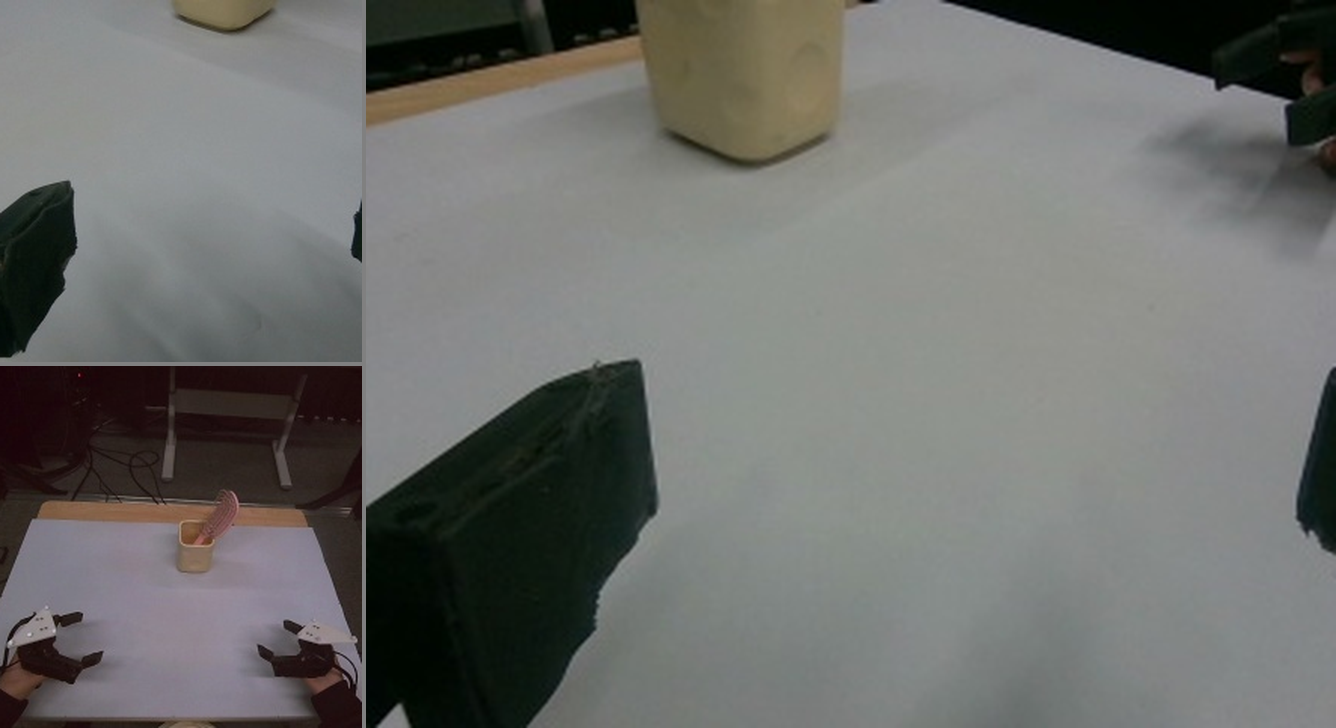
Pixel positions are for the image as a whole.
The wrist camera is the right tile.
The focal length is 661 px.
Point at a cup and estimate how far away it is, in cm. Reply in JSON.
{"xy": [743, 74], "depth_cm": 30.8}
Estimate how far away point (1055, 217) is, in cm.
34.1
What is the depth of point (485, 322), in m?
0.235
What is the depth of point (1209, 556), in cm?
19.5
